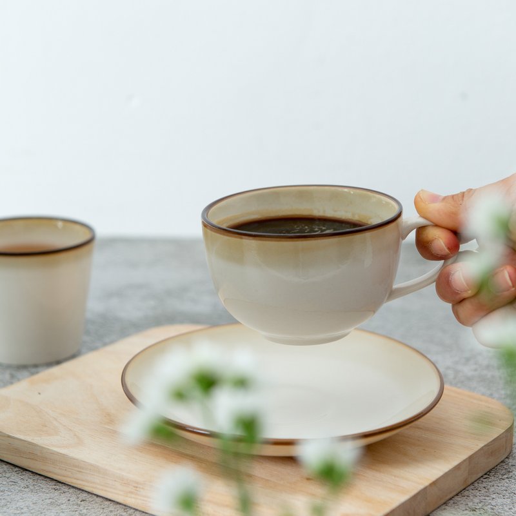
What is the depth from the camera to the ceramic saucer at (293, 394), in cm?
70.9
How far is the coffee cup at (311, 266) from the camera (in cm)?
65.1
